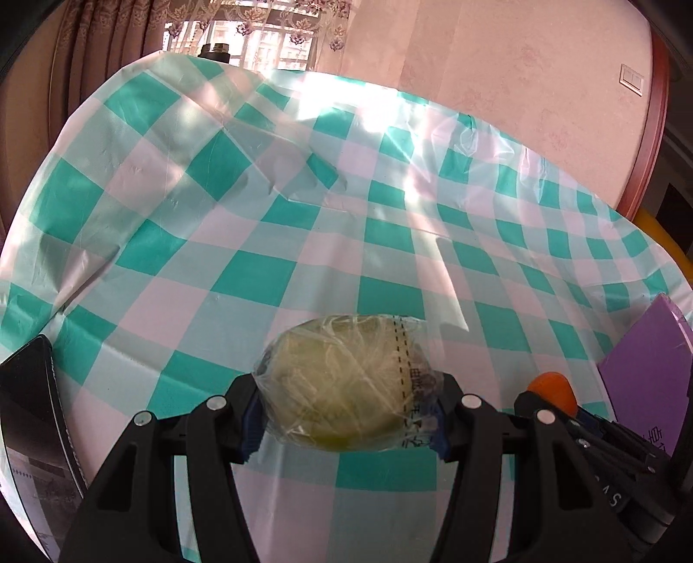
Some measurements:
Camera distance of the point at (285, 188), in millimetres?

The camera is 304 mm from the point at (285, 188).

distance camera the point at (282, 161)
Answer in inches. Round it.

It's roughly 11 in from the lens.

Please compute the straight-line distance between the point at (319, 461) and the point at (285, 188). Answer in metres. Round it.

0.29 m

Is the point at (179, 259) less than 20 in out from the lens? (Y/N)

Y

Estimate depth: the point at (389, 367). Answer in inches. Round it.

4 in or so.

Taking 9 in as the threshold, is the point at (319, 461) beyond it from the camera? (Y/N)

N

